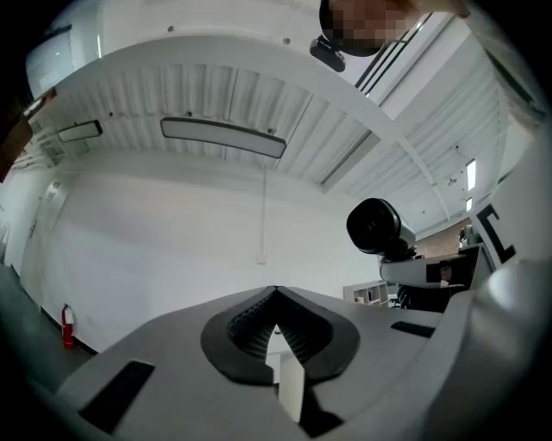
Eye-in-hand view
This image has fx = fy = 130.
Of the hair dryer seen at <378, 226> and the spot at <251, 144>, which has the smaller depth?
hair dryer seen at <378, 226>
Find the depth of the spot at <218, 127>. (in millimeters)
901
What distance separates the spot at <336, 124> from the camera? (in millimeters)
1153
How much larger is the depth of the spot at <328, 286> than that of the spot at <165, 214>? (in millimeters)
245
Let me know the depth of the spot at <245, 149>. (in millimeters)
1126
